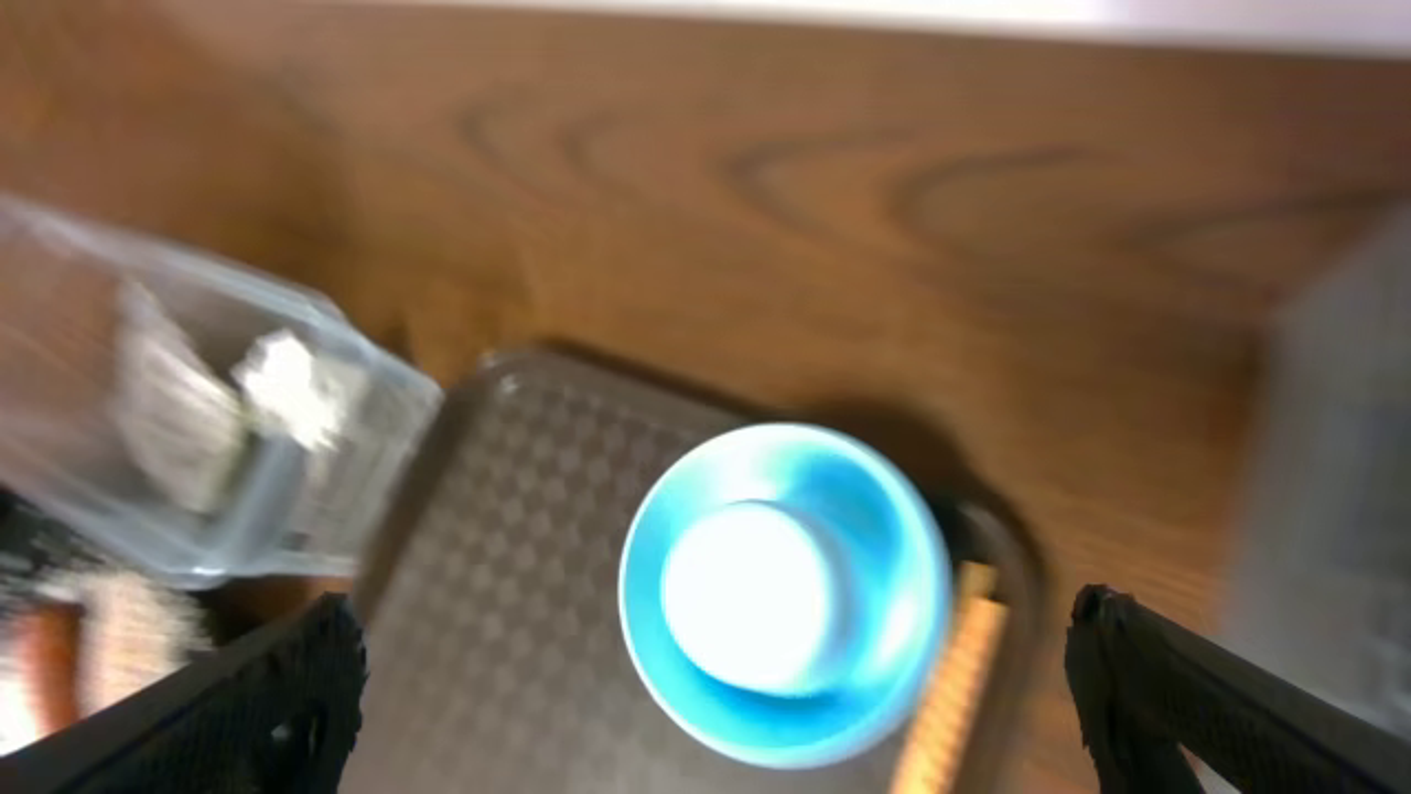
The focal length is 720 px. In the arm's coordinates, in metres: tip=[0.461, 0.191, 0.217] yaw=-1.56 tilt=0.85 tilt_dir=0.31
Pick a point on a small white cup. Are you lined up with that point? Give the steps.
Small white cup: at (757, 587)
Spot straight below the gripper: (861, 669)
Offset right in the image ≈ -0.025 m
Offset up in the image ≈ 0.024 m
Image right, in the arm's axes = (cos(yaw), sin(yaw)) = (cos(-1.56), sin(-1.56)) = (0.011, -1.000)
Image up, in the arm's axes = (-sin(yaw), cos(yaw)) = (1.000, 0.011)
Move = offset right × image right + offset up × image up = -0.025 × (0.011, -1.000) + 0.024 × (1.000, 0.011) = (0.024, 0.025) m
Target = tip + move = (0.461, 0.191) + (0.024, 0.025) = (0.485, 0.216) m
Distance to move = √(0.024² + 0.025²) = 0.035 m
Lined up (within 0.02 m)? 0.035 ≥ 0.02, so no
